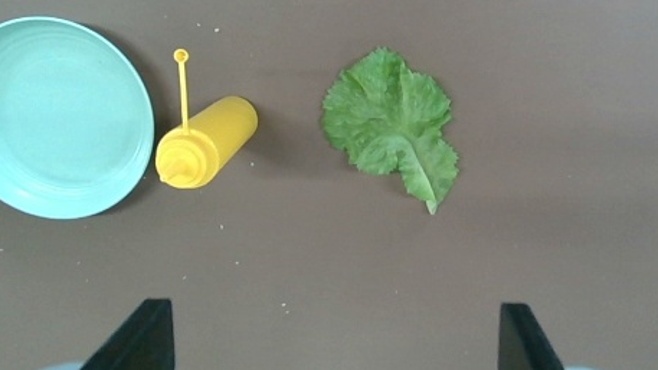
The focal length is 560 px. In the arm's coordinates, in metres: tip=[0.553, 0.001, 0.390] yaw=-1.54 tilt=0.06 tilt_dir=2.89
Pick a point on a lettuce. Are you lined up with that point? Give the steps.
Lettuce: at (385, 111)
Where the gripper would land: (369, 107)
Error right in the picture ≈ 0.015 m
Error up in the picture ≈ -0.003 m
Picture right, in the arm's axes = (cos(yaw), sin(yaw)) = (cos(-1.54), sin(-1.54)) = (0.031, -1.000)
Picture up, in the arm's axes = (-sin(yaw), cos(yaw)) = (1.000, 0.031)
Move = error right × picture right + error up × picture up = 0.015 × (0.031, -1.000) + (-0.003) × (1.000, 0.031) = (-0.003, -0.015) m
Goal = tip + move = (0.553, 0.001) + (-0.003, -0.015) = (0.550, -0.014) m
Length of the move = √((-0.003)² + (-0.015)²) = 0.015 m
Lined up (within 0.02 m)? 0.015 < 0.02, so yes
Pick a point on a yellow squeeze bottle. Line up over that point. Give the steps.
Yellow squeeze bottle: at (196, 147)
Where the gripper would land: (369, 107)
Error right in the picture ≈ -0.124 m
Error up in the picture ≈ -0.006 m
Picture right, in the arm's axes = (cos(yaw), sin(yaw)) = (cos(-1.54), sin(-1.54)) = (0.031, -1.000)
Picture up, in the arm's axes = (-sin(yaw), cos(yaw)) = (1.000, 0.031)
Move = error right × picture right + error up × picture up = -0.124 × (0.031, -1.000) + (-0.006) × (1.000, 0.031) = (-0.010, 0.124) m
Goal = tip + move = (0.553, 0.001) + (-0.010, 0.124) = (0.543, 0.125) m
Length of the move = √((-0.010)² + 0.124²) = 0.124 m
Already lined up (within 0.02 m)? 0.124 ≥ 0.02, so no
